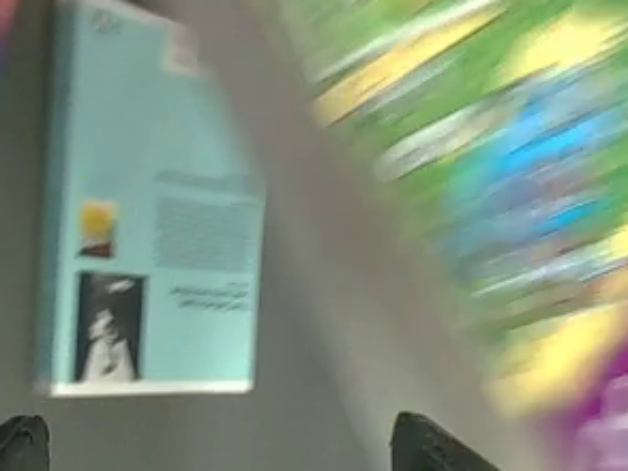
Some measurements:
Relative to the camera, the surface at <22, 369> sits at a depth of 39.4 centimetres.
The scene depth at the surface at <67, 189> is 39.6 centimetres.
The z-distance from the camera to the surface at <7, 302> is 38.8 centimetres.
The surface at <7, 302> and the surface at <228, 290> sit about 13.0 centimetres from each other.
The depth of the surface at <206, 457> is 49.9 centimetres.
